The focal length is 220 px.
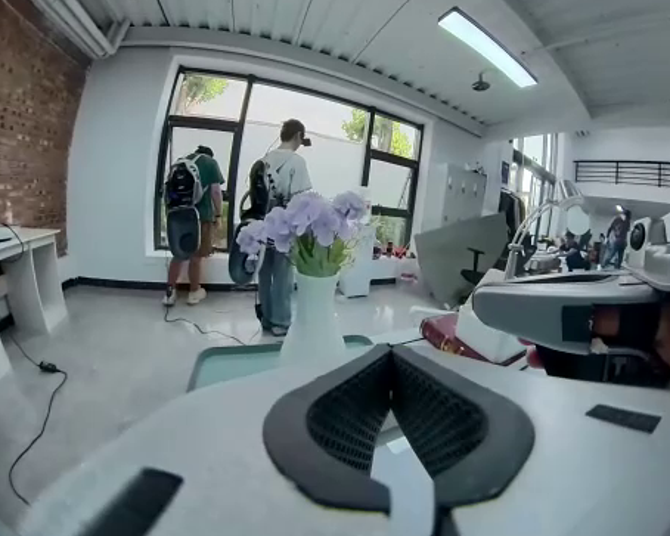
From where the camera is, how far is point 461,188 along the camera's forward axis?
2634 millimetres

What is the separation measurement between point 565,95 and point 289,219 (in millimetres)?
3435

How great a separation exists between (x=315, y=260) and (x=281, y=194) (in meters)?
1.36

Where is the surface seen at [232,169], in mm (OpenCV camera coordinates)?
(-1226, -1094, 2412)

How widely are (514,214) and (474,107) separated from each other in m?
2.06

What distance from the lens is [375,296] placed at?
2.72 m

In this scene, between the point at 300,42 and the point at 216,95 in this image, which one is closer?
the point at 300,42

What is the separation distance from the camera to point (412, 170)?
3.17 m

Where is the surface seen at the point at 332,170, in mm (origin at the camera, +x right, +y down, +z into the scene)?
(-65, -1282, 2804)

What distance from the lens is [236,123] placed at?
7.475 ft

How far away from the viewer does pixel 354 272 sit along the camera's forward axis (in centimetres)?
261.3

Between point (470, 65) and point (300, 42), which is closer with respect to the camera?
point (470, 65)

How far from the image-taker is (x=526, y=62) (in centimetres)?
110.5

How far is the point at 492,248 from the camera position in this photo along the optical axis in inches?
96.87

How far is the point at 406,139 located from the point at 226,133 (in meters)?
2.52

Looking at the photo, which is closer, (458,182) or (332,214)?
(332,214)

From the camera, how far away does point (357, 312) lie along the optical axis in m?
2.33

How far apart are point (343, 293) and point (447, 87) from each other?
3022 millimetres

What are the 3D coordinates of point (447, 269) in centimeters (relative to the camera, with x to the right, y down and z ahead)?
(130.2, 4.2, 237.9)

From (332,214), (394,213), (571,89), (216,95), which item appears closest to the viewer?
(332,214)

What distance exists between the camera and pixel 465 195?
2.68m

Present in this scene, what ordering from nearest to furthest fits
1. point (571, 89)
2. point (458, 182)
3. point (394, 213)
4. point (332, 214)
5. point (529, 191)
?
point (332, 214), point (571, 89), point (458, 182), point (394, 213), point (529, 191)

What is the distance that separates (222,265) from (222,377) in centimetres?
237.4
